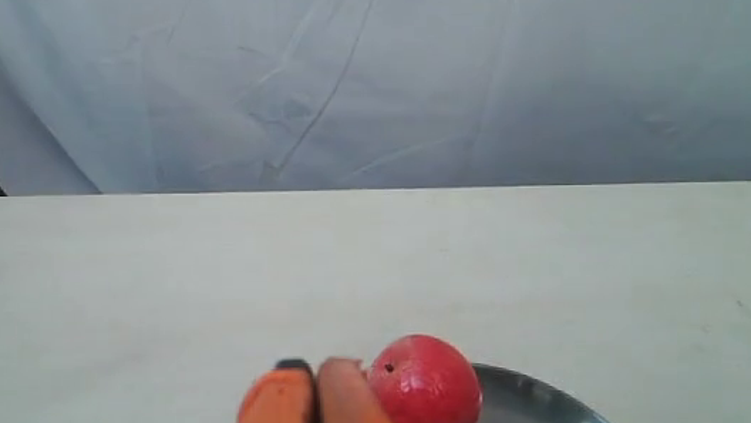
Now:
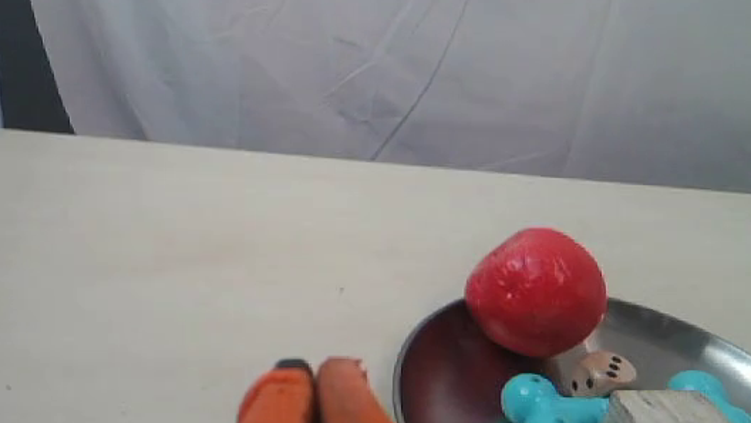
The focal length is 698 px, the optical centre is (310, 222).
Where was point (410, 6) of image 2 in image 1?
[313, 13]
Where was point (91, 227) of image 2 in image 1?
[11, 333]
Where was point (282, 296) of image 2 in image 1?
[199, 399]
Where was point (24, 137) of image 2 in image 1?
out of view
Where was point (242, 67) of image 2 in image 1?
[147, 83]
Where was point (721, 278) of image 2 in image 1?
[597, 306]
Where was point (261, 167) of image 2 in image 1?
[174, 215]
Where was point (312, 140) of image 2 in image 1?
[227, 143]
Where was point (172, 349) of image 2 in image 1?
out of view
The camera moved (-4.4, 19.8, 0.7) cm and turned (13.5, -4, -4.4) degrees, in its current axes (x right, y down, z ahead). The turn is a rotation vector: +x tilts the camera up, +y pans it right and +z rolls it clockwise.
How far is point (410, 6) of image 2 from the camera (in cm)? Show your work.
In image 1: (313, 13)
Lens distortion: small
With the camera's turn undone = (313, 13) rotated by (-13.5, 4, 4.4) degrees = (370, 186)
Parallax in y = 186 − 6 = 180 px
Pixels from centre = 186 − 222 = -36 px
Depth = (focal length × move down − pixels from centre × move ahead) / parallax = (698 × 19.8 − (-36) × 0.7) / 180 = (13820.4 − (-25.2)) / 180 = 13845.6 / 180 = 76.9 cm
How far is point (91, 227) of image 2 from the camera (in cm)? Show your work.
In image 1: (11, 333)
Lens distortion: small
With the camera's turn undone = (11, 333) rotated by (-13.5, 4, 4.4) degrees = (36, 483)
Parallax in y = 483 − 227 = 256 px
Pixels from centre = 483 − 222 = 261 px
Depth = (focal length × move down − pixels from centre × move ahead) / parallax = (698 × 19.8 − 261 × 0.7) / 256 = (13820.4 − 182.7) / 256 = 13637.7 / 256 = 53.3 cm
